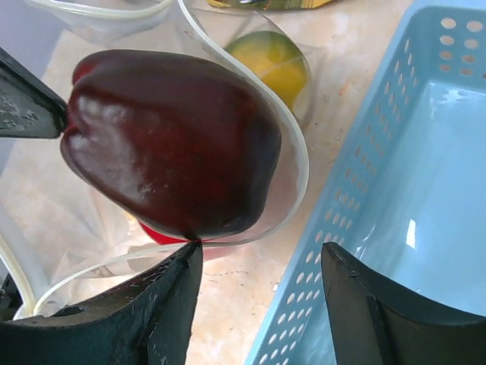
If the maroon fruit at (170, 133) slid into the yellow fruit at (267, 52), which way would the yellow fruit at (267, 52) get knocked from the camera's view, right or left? Right.
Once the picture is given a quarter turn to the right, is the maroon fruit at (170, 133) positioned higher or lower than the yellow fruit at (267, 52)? Higher.
